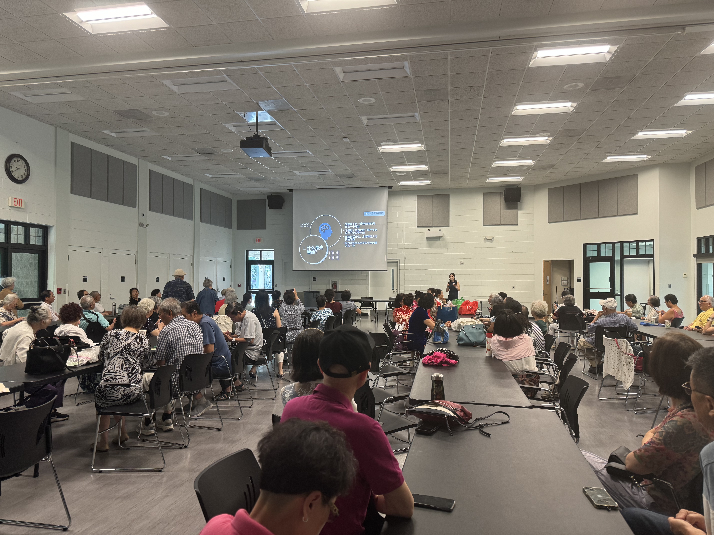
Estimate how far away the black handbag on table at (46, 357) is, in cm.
340.0
